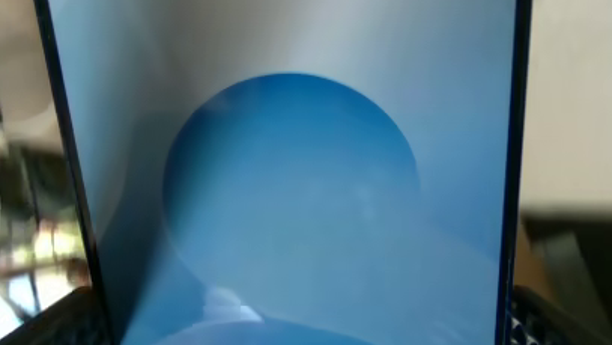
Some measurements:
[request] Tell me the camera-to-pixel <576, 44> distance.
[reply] I'd say 63.7 cm.
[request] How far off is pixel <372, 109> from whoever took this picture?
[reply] I'd estimate 7.6 cm.
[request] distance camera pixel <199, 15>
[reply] It's roughly 7.2 cm from the lens.
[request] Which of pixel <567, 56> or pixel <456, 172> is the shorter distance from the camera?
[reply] That's pixel <456, 172>.
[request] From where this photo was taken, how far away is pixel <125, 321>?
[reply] Pixel <125, 321> sits about 9.2 cm away.
